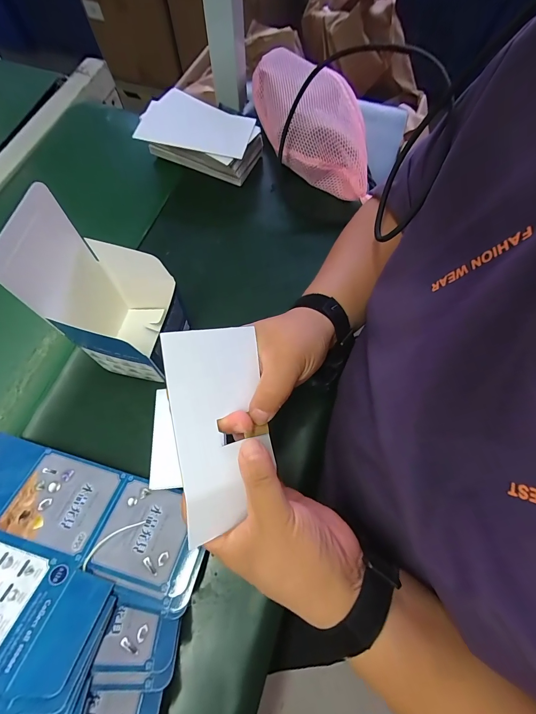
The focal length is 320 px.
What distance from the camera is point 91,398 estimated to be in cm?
35.9

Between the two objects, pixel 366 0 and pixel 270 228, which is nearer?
pixel 270 228

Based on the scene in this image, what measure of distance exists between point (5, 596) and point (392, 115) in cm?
77.2

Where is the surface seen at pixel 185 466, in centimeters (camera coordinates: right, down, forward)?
(-5.8, 7.7, 22.3)

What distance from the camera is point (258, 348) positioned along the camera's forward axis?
24.9 centimetres

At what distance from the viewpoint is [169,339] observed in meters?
0.220

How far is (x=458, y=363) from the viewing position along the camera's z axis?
0.646 feet

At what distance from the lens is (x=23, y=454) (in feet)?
1.040

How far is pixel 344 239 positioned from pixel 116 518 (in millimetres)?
371

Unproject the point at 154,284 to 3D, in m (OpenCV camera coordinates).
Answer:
(-0.116, -0.074, 0.322)

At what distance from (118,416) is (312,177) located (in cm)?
40.4

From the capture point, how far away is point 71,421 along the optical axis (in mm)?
353

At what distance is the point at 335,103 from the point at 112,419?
0.507 meters

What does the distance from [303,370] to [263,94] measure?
461mm

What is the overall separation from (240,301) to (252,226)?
12.0 cm

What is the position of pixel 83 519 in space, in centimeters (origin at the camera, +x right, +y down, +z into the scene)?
(-17.0, 15.0, 29.1)

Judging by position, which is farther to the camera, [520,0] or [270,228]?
[520,0]

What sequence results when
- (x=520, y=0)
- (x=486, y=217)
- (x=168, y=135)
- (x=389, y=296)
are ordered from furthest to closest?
(x=520, y=0) > (x=168, y=135) > (x=389, y=296) > (x=486, y=217)

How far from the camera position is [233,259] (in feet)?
1.394

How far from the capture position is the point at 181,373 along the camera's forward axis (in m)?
0.228

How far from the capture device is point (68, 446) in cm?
34.2

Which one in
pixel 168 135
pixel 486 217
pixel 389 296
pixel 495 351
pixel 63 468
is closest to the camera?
pixel 495 351

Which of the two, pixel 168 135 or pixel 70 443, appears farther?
pixel 168 135
